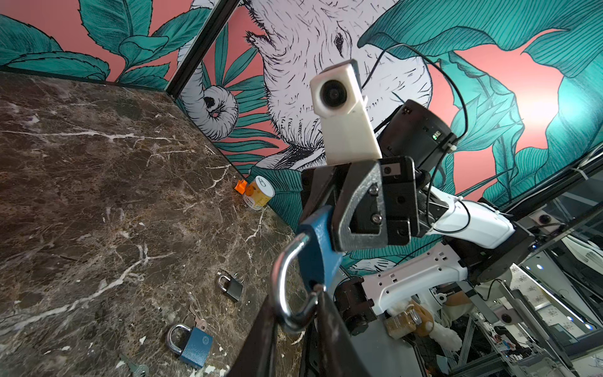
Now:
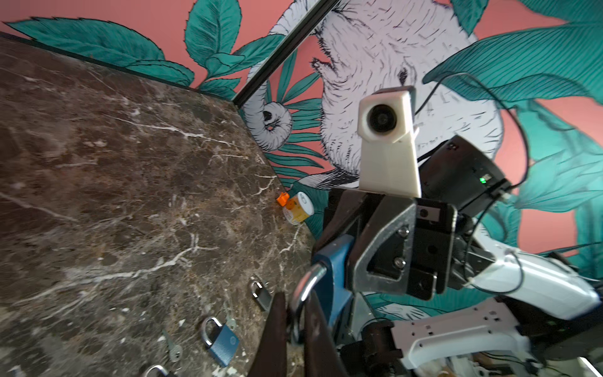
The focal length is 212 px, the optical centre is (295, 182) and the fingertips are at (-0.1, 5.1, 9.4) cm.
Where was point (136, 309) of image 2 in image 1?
[80, 343]
